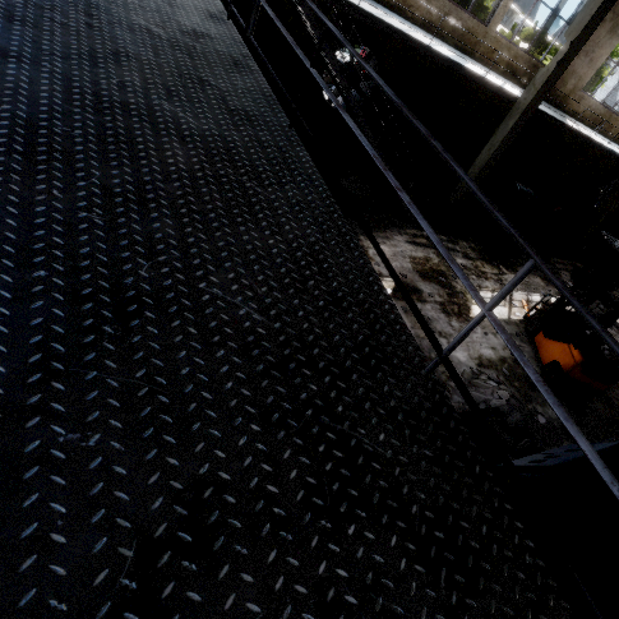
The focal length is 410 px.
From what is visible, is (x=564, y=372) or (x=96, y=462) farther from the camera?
(x=564, y=372)

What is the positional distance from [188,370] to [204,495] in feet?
1.31

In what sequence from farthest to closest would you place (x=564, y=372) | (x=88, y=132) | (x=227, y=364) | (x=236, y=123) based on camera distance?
(x=564, y=372) → (x=236, y=123) → (x=88, y=132) → (x=227, y=364)

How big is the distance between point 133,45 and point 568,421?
328 cm

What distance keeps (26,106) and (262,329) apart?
1.45 metres

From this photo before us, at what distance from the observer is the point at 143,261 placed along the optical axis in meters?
1.57

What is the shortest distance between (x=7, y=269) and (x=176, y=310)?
1.58 feet

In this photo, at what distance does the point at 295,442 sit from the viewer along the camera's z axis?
1.27m

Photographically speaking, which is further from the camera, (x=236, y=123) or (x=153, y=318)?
(x=236, y=123)

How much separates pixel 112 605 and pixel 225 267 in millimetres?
1182

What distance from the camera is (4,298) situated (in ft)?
4.13

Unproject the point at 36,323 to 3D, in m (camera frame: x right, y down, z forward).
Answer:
(-0.77, 0.05, 1.24)

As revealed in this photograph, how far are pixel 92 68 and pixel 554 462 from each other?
246 inches

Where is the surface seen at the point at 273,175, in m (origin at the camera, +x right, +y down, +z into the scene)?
(-0.19, -0.76, 2.45)

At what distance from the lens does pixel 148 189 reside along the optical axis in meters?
1.89

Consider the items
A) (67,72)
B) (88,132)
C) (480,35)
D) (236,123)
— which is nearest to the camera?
(88,132)

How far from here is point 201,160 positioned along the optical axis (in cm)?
224

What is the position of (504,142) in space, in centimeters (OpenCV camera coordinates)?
(647, -545, 1338)

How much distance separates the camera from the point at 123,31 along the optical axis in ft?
9.78

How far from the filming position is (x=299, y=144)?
2.91 m

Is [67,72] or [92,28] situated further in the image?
[92,28]

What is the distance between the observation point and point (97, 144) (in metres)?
1.97

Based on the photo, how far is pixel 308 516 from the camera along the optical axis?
1.11 metres
